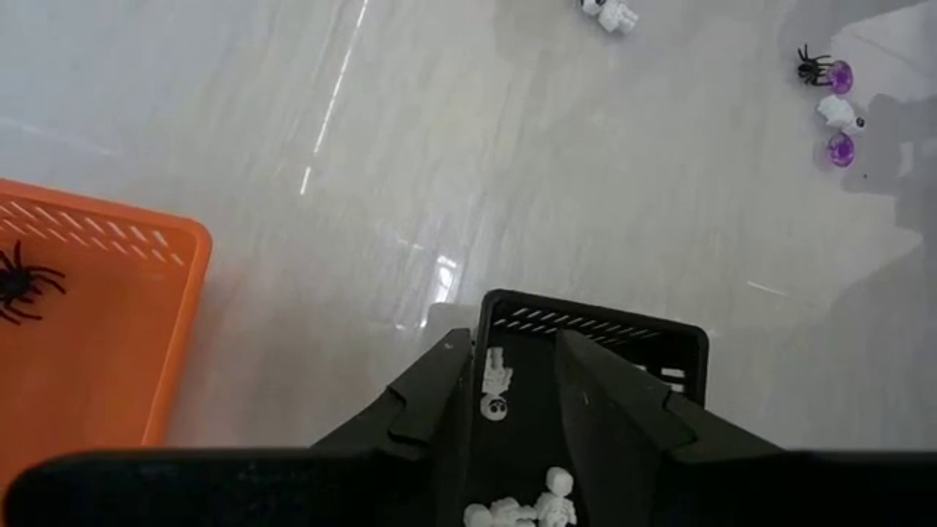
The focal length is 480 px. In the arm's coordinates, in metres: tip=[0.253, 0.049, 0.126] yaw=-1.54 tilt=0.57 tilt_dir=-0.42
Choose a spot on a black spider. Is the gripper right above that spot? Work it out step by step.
Black spider: pixel (21, 275)
Where the gripper would land: (422, 348)
Error right in the image ≈ -0.163 m
Error up in the image ≈ 0.030 m
Image right, in the arm's axes = (cos(yaw), sin(yaw)) = (cos(-1.54), sin(-1.54)) = (0.031, -1.000)
Image up, in the arm's axes = (-sin(yaw), cos(yaw)) = (1.000, 0.031)
Move = error right × image right + error up × image up = -0.163 × (0.031, -1.000) + 0.030 × (1.000, 0.031) = (0.025, 0.164) m
New position = tip + move = (0.253, 0.049) + (0.025, 0.164) = (0.278, 0.213) m
Distance to move = √(0.025² + 0.164²) = 0.166 m
Lined up (within 0.02 m)? 0.166 ≥ 0.02, so no
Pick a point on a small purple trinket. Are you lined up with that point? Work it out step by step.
Small purple trinket: pixel (841, 148)
Where the gripper would land: (422, 348)
Error right in the image ≈ 0.300 m
Error up in the image ≈ 0.138 m
Image right, in the arm's axes = (cos(yaw), sin(yaw)) = (cos(-1.54), sin(-1.54)) = (0.031, -1.000)
Image up, in the arm's axes = (-sin(yaw), cos(yaw)) = (1.000, 0.031)
Move = error right × image right + error up × image up = 0.300 × (0.031, -1.000) + 0.138 × (1.000, 0.031) = (0.147, -0.296) m
New position = tip + move = (0.253, 0.049) + (0.147, -0.296) = (0.400, -0.247) m
Distance to move = √(0.147² + (-0.296)²) = 0.330 m
Lined up (within 0.02 m)? 0.330 ≥ 0.02, so no
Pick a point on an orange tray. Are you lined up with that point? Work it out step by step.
Orange tray: pixel (92, 359)
Where the gripper would land: (422, 348)
Error right in the image ≈ -0.138 m
Error up in the image ≈ -0.004 m
Image right, in the arm's axes = (cos(yaw), sin(yaw)) = (cos(-1.54), sin(-1.54)) = (0.031, -1.000)
Image up, in the arm's axes = (-sin(yaw), cos(yaw)) = (1.000, 0.031)
Move = error right × image right + error up × image up = -0.138 × (0.031, -1.000) + (-0.004) × (1.000, 0.031) = (-0.008, 0.138) m
New position = tip + move = (0.253, 0.049) + (-0.008, 0.138) = (0.245, 0.187) m
Distance to move = √((-0.008)² + 0.138²) = 0.138 m
Lined up (within 0.02 m)? 0.138 ≥ 0.02, so no
